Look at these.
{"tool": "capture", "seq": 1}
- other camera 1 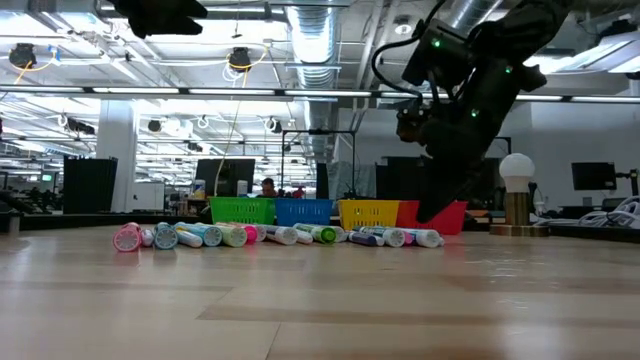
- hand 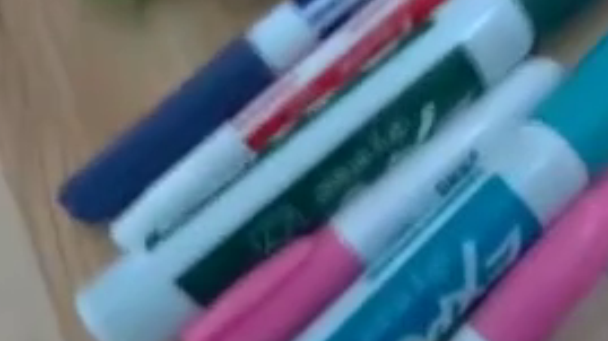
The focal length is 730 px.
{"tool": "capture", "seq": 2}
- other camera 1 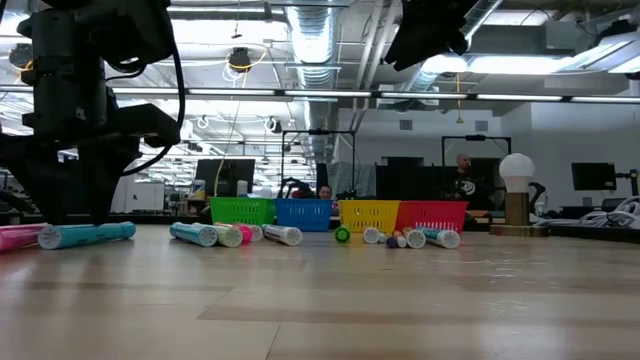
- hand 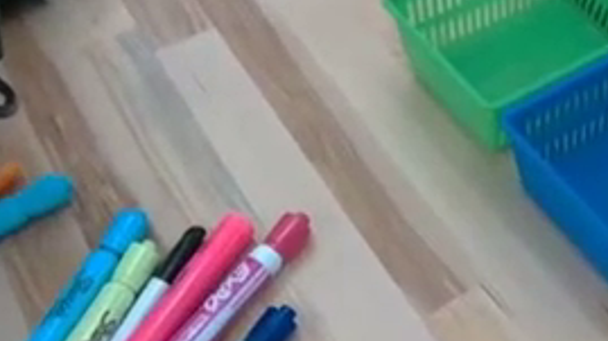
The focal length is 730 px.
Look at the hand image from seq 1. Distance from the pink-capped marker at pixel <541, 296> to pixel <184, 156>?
A straight line from pixel <184, 156> to the pink-capped marker at pixel <541, 296> would be 7.3 cm long.
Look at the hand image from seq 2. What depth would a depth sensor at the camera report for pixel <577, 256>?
The camera is separated from pixel <577, 256> by 38.7 cm.
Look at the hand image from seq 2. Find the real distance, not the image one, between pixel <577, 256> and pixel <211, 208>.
The Euclidean distance from pixel <577, 256> to pixel <211, 208> measures 21.2 cm.
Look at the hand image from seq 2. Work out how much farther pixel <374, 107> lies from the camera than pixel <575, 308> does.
Seen from the camera, pixel <374, 107> lies further off than pixel <575, 308> by about 11.2 cm.
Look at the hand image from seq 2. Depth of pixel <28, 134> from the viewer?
The camera sees pixel <28, 134> at a depth of 50.7 cm.
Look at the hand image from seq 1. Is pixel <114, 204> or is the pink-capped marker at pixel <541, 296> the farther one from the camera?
Comparing pixel <114, 204> with the pink-capped marker at pixel <541, 296>, the object at greater depth is pixel <114, 204>.
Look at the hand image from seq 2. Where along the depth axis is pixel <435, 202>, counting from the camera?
The camera is separated from pixel <435, 202> by 42.5 cm.
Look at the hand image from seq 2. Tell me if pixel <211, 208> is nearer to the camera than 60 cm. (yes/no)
Yes
